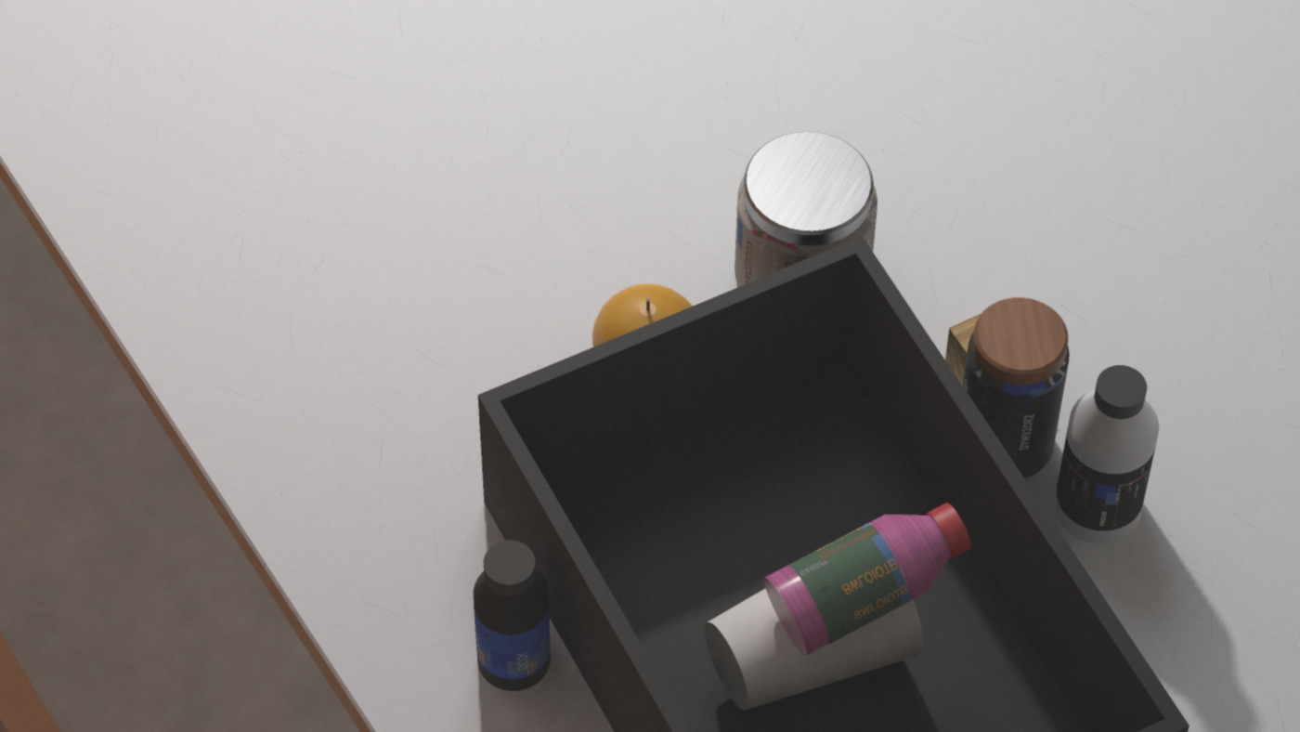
How much distance separates the camera from the bottle at pixel (1107, 458) (meters)?
Answer:
2.20
How much distance separates the camera from pixel (1033, 623) (meters)?
Answer:
2.21
How much distance separates the camera from pixel (396, 102) (meters)?
Answer:
2.47
How much distance separates the camera from the jar at pixel (1020, 377) (meters)?
Answer:
2.20
How much distance separates the camera from pixel (1061, 616) (meters)?
Answer:
2.16
How much distance separates the camera from pixel (890, 401) (meters)?
Answer:
2.30
please estimate depth for pixel (1041, 460)
I need it in meters.
Answer:
2.29
Camera distance of pixel (967, 552) (meters)?
Answer:
2.27
